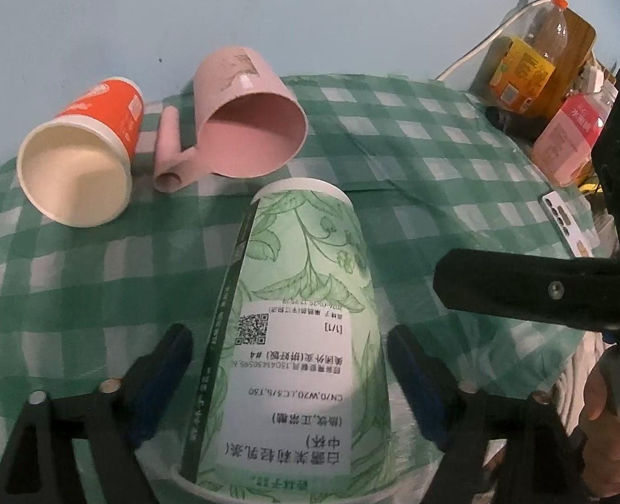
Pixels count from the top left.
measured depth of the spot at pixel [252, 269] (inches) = 4
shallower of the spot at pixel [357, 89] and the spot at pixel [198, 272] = spot at pixel [198, 272]
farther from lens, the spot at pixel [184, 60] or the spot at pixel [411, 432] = spot at pixel [184, 60]
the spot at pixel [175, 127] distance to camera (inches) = 8
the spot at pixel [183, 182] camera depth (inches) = 7
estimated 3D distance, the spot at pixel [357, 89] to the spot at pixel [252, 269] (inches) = 12
